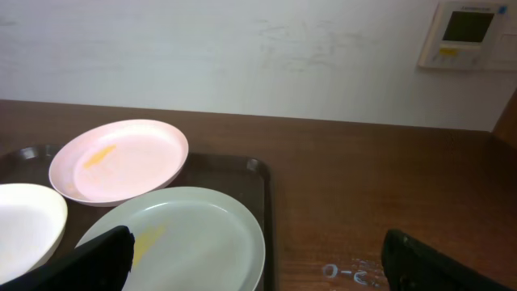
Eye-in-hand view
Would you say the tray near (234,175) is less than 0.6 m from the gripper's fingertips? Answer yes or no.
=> Yes.
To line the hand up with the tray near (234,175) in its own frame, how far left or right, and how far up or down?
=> Left by 0.035 m, down by 0.142 m.
